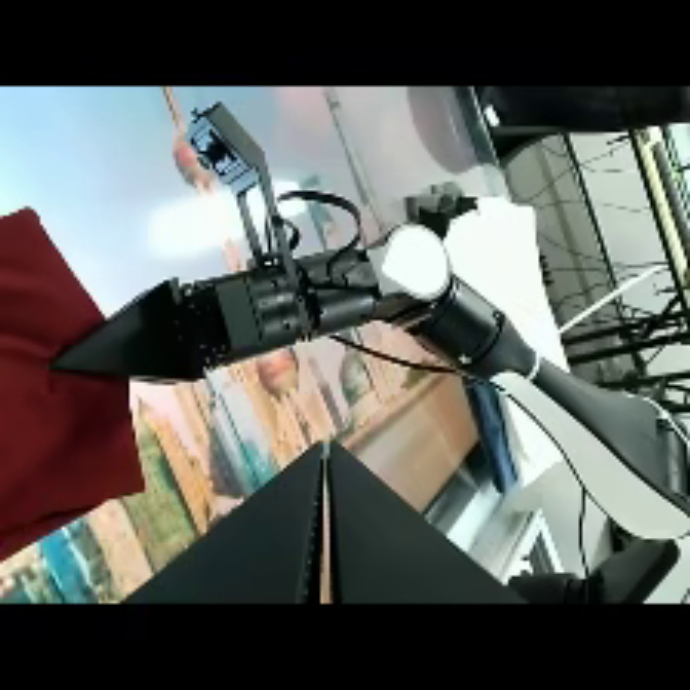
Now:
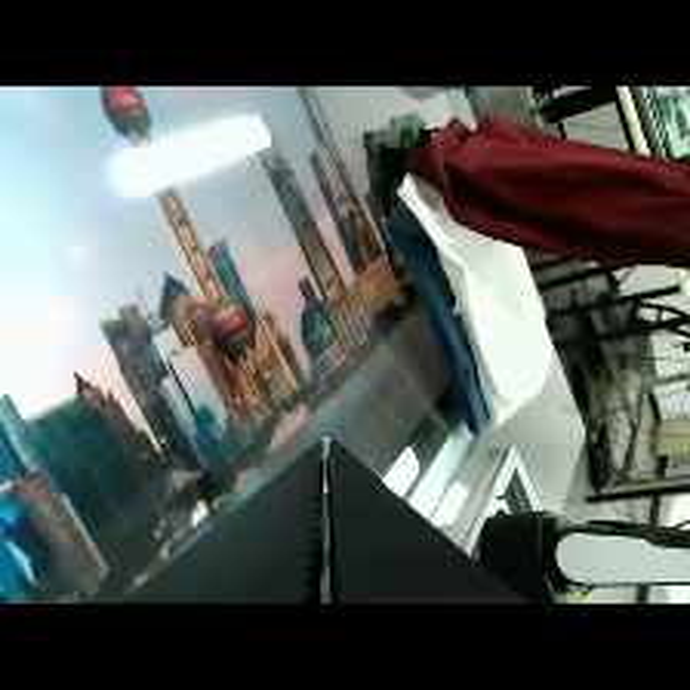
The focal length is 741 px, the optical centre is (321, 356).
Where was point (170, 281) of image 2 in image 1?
hidden
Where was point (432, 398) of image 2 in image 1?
[460, 455]
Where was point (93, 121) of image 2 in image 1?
[168, 173]
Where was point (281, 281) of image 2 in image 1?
hidden
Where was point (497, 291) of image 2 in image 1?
hidden
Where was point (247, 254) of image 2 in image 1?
hidden
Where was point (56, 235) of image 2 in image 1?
[130, 271]
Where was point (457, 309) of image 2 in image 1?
hidden
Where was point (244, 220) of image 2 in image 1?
hidden
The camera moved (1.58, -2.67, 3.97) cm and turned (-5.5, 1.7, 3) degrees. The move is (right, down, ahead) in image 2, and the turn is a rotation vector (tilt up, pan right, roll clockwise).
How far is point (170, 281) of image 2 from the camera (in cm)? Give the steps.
Same point in image 1: hidden, so can't triangulate
Depth by eye ≈ 59.3 cm
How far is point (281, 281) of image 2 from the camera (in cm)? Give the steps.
Same point in image 1: hidden, so can't triangulate
Depth by eye ≈ 71.2 cm
